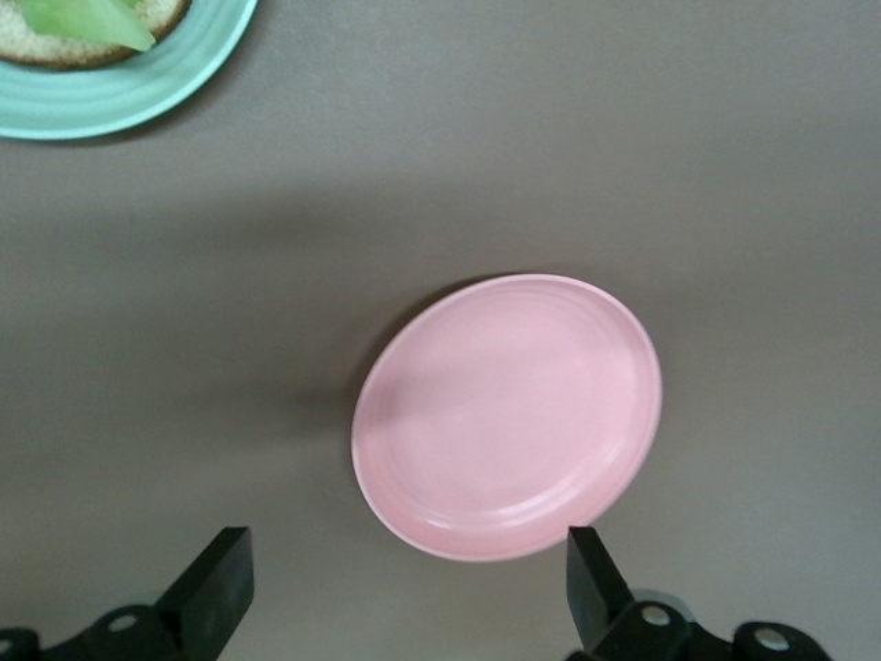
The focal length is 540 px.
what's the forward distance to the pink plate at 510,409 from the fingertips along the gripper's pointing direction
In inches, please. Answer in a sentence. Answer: The approach-axis offset between the TCP and the pink plate at 510,409 is 7.2 inches.
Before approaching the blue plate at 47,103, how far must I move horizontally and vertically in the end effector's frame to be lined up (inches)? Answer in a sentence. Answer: To line the gripper up with the blue plate at 47,103 in its own frame, it should move 6.2 inches to the left and 6.1 inches up.
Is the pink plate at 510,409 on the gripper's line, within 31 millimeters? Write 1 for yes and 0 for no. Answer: 0
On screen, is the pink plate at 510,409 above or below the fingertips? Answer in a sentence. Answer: In the picture, the pink plate at 510,409 is above the fingertips.
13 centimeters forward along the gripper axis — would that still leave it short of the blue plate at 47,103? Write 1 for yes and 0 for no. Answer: 0
